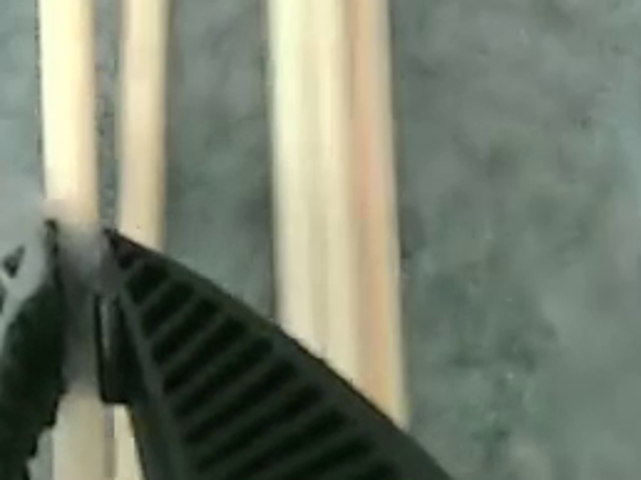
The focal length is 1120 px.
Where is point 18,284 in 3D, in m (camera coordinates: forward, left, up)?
(0.114, 0.031, -0.005)

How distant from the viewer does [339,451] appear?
9.7cm

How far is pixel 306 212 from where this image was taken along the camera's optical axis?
153 millimetres

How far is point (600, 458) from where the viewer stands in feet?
0.587

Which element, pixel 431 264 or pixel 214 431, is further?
pixel 431 264

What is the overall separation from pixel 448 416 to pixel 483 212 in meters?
0.030

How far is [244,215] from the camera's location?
0.161 metres

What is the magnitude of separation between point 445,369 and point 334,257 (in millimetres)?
30

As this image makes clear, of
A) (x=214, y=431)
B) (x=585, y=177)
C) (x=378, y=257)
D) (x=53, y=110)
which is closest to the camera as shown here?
(x=214, y=431)

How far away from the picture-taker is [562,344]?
0.177 metres

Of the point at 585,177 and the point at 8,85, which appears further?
the point at 585,177

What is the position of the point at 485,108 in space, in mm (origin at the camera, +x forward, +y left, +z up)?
(173, -25, 20)

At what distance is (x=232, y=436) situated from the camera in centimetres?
9.9

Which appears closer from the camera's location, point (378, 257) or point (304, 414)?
point (304, 414)

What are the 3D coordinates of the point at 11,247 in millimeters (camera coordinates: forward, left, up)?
(121, 34, -1)

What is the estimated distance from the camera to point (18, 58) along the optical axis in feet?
0.493

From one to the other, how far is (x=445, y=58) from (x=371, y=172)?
0.083 ft

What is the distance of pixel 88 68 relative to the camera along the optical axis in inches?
5.35

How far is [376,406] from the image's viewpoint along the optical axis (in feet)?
0.336

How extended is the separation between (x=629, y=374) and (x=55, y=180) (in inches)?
3.74

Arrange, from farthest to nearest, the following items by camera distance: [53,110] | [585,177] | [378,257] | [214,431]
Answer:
[585,177], [378,257], [53,110], [214,431]

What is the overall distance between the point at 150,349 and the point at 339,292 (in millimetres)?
46

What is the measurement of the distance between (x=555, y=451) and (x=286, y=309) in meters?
0.049
